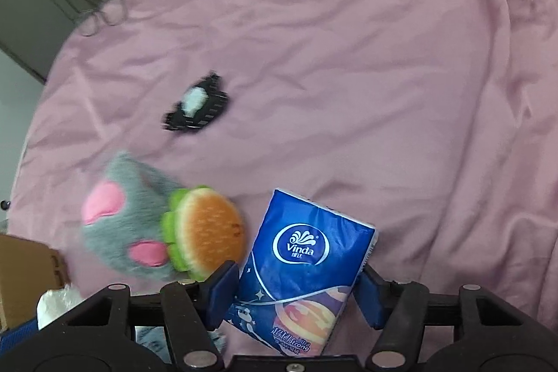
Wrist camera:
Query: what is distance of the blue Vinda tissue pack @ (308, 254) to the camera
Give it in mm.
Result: The depth of the blue Vinda tissue pack @ (308, 254) is 120 mm.
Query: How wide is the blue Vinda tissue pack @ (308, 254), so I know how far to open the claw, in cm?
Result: Edge to edge, the blue Vinda tissue pack @ (308, 254) spans 4.3 cm.
